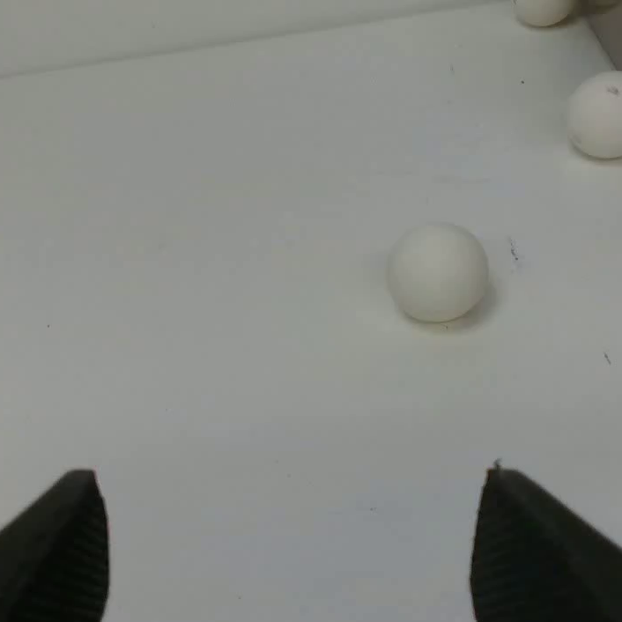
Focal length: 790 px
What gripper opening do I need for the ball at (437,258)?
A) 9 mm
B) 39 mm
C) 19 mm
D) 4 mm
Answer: B
